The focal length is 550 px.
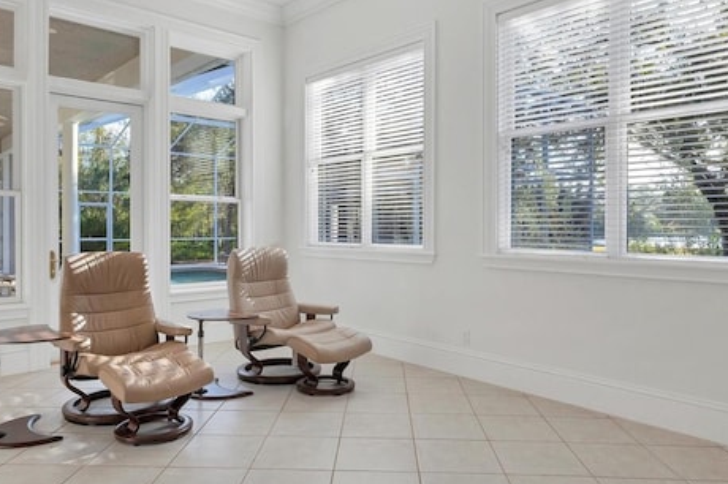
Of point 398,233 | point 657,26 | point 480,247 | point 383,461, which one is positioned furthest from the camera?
point 398,233

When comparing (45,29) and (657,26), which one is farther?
(45,29)

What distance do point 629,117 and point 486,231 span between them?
4.12ft

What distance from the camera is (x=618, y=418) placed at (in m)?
3.47

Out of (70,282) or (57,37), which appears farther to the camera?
(57,37)

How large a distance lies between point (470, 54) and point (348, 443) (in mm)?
3032

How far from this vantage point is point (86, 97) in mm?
4850

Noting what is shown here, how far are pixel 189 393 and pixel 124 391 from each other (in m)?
0.37

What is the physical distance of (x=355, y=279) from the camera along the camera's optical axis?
5424 millimetres

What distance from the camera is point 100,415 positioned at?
11.0 feet

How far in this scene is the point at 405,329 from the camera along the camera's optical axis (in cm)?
491

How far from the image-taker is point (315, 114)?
5.87 metres

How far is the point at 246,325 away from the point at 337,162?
218cm

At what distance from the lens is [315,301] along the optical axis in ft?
19.3

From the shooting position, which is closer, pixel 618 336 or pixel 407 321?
pixel 618 336

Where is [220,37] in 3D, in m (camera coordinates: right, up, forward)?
(-1.48, 2.11, 5.64)

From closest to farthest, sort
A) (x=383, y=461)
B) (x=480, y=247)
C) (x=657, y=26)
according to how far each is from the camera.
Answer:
(x=383, y=461), (x=657, y=26), (x=480, y=247)

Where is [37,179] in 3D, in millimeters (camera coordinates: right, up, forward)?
(-2710, 518, 4516)

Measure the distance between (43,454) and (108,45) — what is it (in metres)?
3.74

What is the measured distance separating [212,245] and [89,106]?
5.79 ft

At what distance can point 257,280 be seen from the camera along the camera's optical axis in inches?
177

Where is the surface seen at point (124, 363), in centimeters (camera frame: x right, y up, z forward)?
(-143, -72, 325)

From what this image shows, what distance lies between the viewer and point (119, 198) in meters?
5.13
